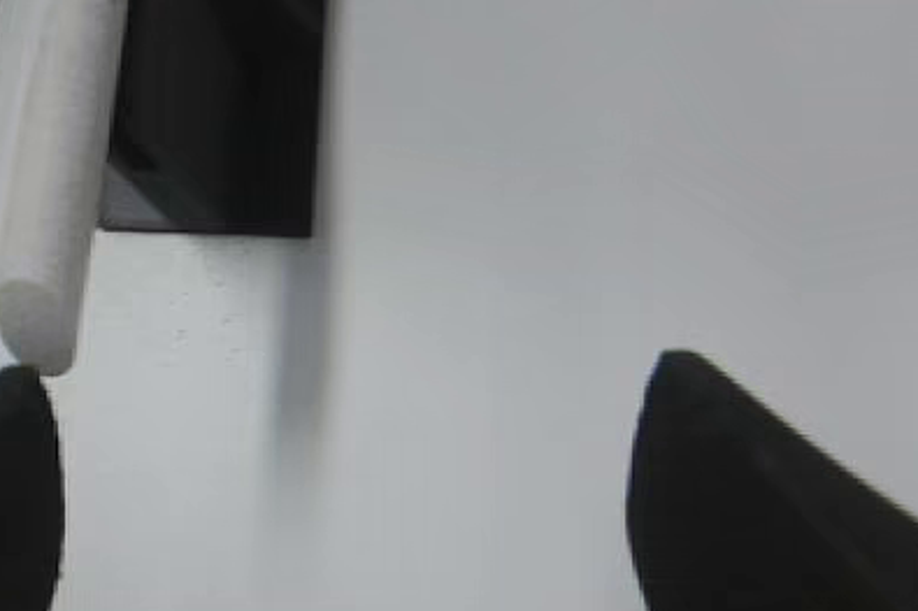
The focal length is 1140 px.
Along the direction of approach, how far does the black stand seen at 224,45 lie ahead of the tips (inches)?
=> 11.3 inches
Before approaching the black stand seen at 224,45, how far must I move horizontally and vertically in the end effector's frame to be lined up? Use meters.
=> 0.038 meters to the left; 0.037 meters down
